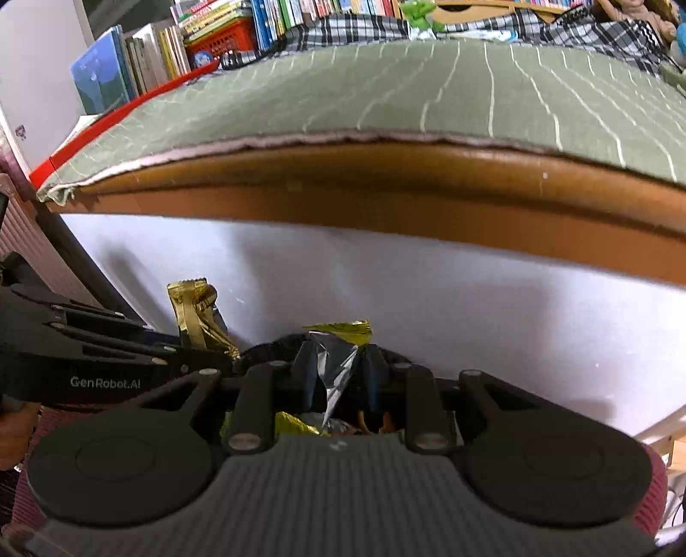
- Could you estimate how far the bin at column 274, row 347 is from the camera?
- 0.384 meters
- What is the distance between the camera and the gold wrapper at column 195, row 317?
- 0.200 meters
- What's the distance to the bed at column 386, row 180 from the camera position?
- 0.152 meters
- How far back from the lens is the white panel at column 471, row 309?
- 0.249 meters
- Measure the bed at column 386, row 180 to the gold wrapper at column 195, row 317, straight line.
- 0.150 meters
- Judging by depth only, is the point at column 180, row 229 nearer to the viewer than the point at column 557, row 96?
- no
- From the camera, how far is the point at column 512, row 325?
- 0.241 meters
- Along the viewing direction, how far away is the point at column 356, row 137?
- 0.141 meters
